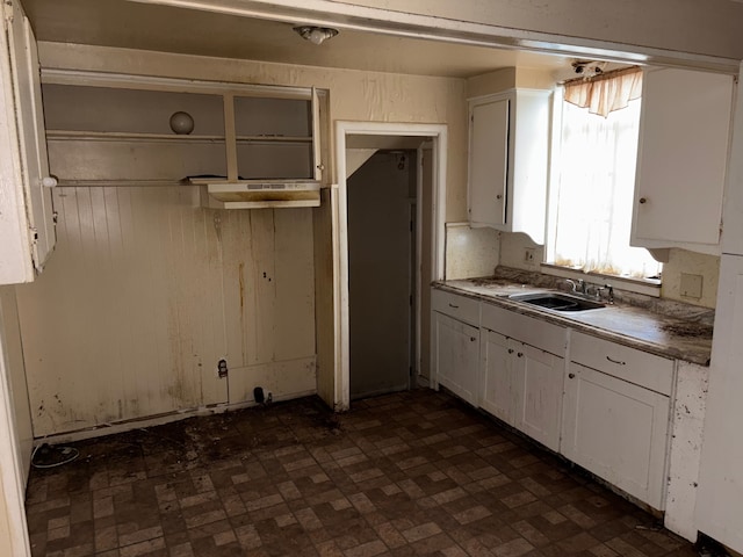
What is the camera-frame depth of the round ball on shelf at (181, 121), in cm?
339.6
